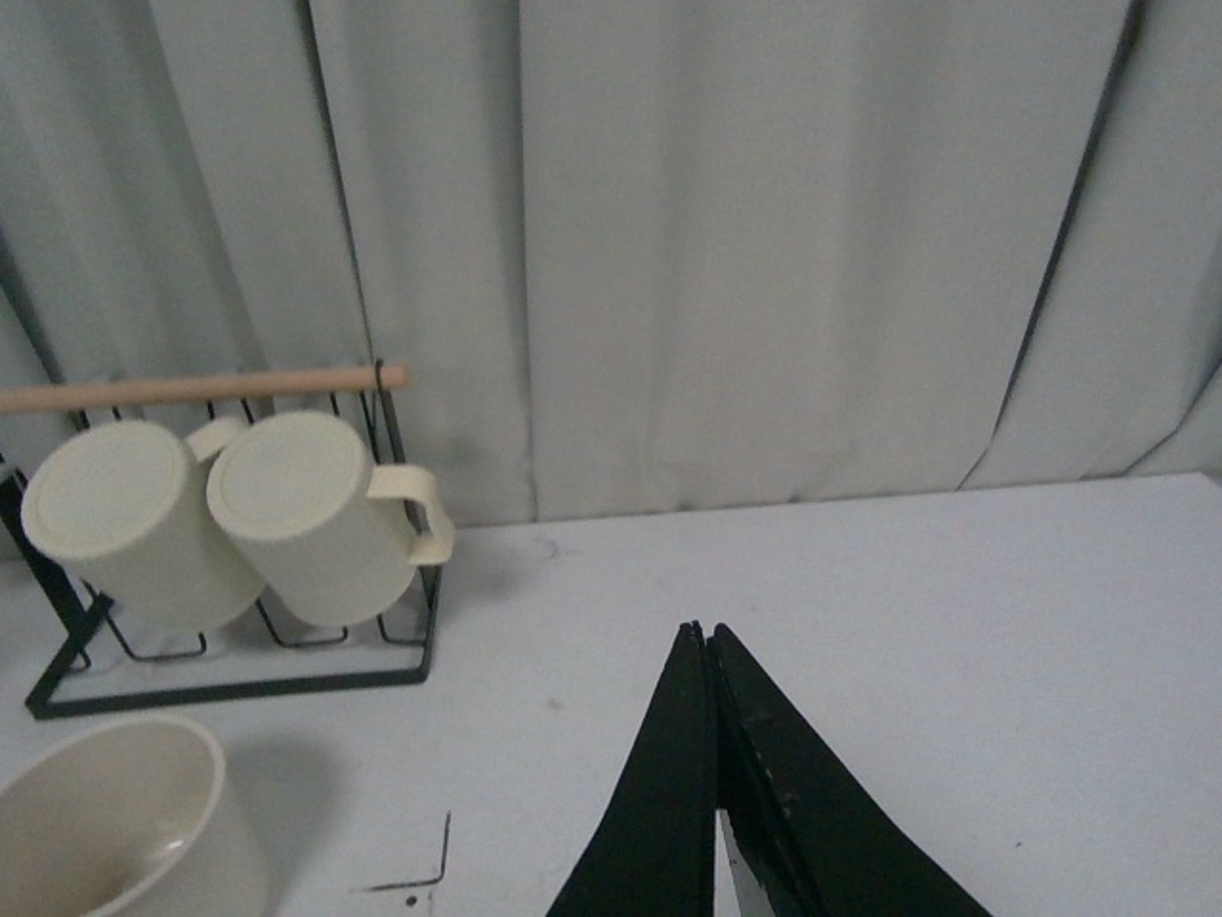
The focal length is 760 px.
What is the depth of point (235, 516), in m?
0.347
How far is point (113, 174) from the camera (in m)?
0.389
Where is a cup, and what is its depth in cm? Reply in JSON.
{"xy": [302, 501], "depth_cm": 35.1}
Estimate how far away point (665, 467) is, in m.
0.556
